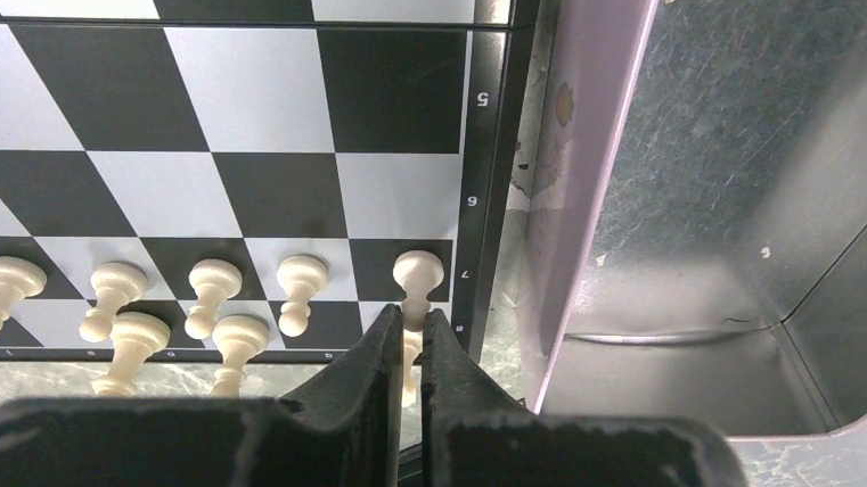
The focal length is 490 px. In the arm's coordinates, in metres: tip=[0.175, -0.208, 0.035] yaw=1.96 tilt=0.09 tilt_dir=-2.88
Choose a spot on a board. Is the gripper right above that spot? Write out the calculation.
Board: at (188, 131)
Going straight down, the gripper lands at: (417, 292)
Error right in the picture ~ -0.056 m
Error up in the picture ~ 0.054 m
Picture right, in the arm's axes = (cos(yaw), sin(yaw)) = (cos(1.96), sin(1.96)) = (-0.379, 0.925)
Picture up, in the arm's axes = (-sin(yaw), cos(yaw)) = (-0.925, -0.379)
Move = error right * picture right + error up * picture up = -0.056 * (-0.379, 0.925) + 0.054 * (-0.925, -0.379) = (-0.029, -0.072) m
New position = tip + move = (0.175, -0.208) + (-0.029, -0.072) = (0.146, -0.280) m
Length of the move = sqrt((-0.029)**2 + (-0.072)**2) = 0.078 m
Lined up (within 0.02 m)? 0.078 >= 0.02, so no
